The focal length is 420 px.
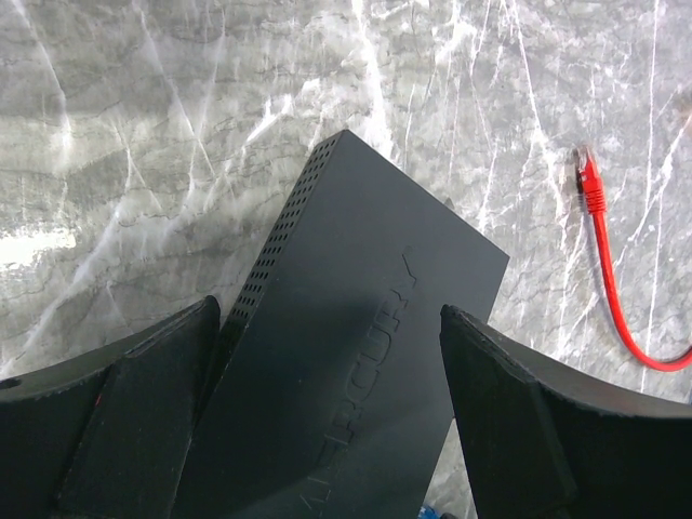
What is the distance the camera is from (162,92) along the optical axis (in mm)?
145

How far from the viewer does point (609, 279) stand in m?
0.260

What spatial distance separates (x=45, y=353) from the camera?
0.129 meters

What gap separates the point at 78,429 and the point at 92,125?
10.2 cm

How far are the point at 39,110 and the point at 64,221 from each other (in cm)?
3.4

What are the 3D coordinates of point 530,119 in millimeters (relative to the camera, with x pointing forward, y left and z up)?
(241, -107, 82)

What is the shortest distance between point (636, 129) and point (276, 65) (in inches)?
10.63

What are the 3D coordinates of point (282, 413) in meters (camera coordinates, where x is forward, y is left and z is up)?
(0.139, 0.020, -0.050)

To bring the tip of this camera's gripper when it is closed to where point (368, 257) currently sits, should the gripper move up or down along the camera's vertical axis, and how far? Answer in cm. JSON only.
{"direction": "up", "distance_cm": 1.9}

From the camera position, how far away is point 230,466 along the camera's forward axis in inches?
5.13

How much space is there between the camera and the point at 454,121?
212 millimetres

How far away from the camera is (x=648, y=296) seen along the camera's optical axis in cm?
30.4

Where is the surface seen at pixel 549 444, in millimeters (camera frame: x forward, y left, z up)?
(70, -35, -31)

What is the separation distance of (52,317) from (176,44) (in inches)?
3.95

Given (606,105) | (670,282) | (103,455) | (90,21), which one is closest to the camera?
(103,455)

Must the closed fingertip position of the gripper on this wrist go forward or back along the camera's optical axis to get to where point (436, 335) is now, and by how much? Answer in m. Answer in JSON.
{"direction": "forward", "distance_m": 0.022}

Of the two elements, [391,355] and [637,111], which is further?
[637,111]

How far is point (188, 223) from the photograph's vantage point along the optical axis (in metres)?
0.149

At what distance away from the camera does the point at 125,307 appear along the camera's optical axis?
139 millimetres

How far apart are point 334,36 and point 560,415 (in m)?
0.169

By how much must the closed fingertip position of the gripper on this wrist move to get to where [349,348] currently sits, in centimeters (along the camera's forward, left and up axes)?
(0.2, -0.8, -1.3)

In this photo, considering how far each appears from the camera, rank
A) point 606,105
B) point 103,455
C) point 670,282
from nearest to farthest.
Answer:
1. point 103,455
2. point 606,105
3. point 670,282

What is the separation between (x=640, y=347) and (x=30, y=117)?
0.367 metres

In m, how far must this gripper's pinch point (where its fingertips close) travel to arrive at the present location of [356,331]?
0.013

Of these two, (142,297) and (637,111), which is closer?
(142,297)

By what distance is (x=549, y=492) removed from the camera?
72 mm

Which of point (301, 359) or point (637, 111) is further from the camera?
point (637, 111)
